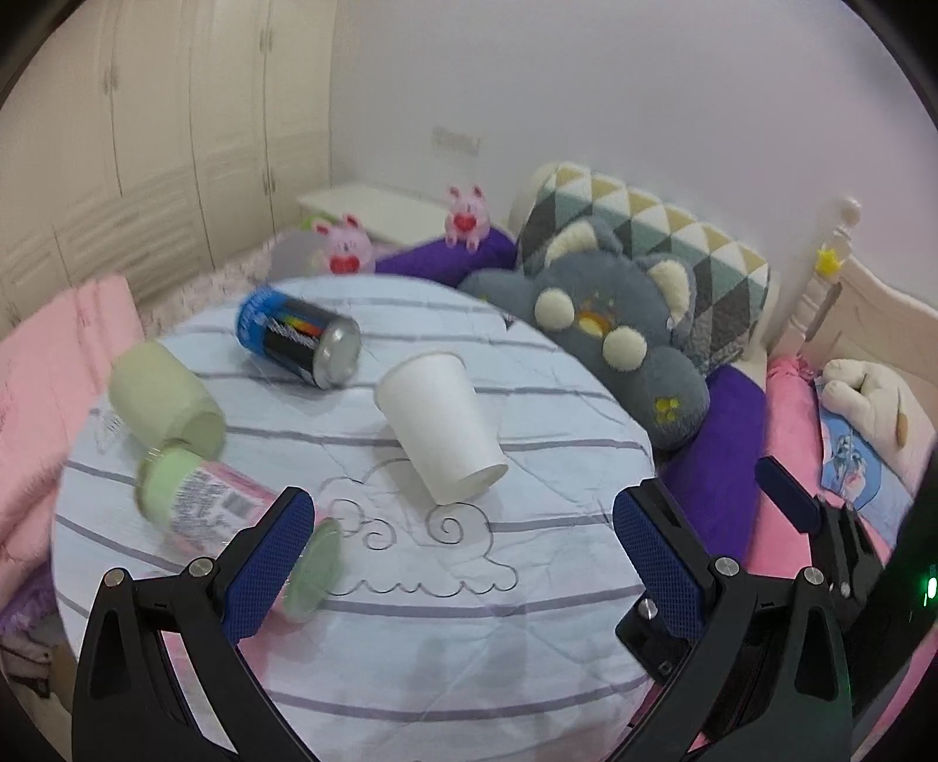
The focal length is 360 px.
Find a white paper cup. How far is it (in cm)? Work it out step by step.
Pixel: (440, 424)
Edges: (403, 450), (480, 405)
Apparent size = √((480 - 403)² + (450 - 405)²) = 89 px
Physical size ≈ 5.9 cm
Distance = focal length · physical size / apparent size = 360 · 5.9 / 89 = 23.9 cm
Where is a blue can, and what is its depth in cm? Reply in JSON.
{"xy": [299, 337], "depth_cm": 26.7}
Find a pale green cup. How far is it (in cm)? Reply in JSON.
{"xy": [167, 399], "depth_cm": 19.6}
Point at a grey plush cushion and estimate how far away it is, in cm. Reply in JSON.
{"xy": [615, 334], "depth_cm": 70.8}
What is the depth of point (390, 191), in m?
1.513
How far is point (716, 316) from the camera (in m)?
0.680
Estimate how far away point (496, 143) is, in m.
1.063
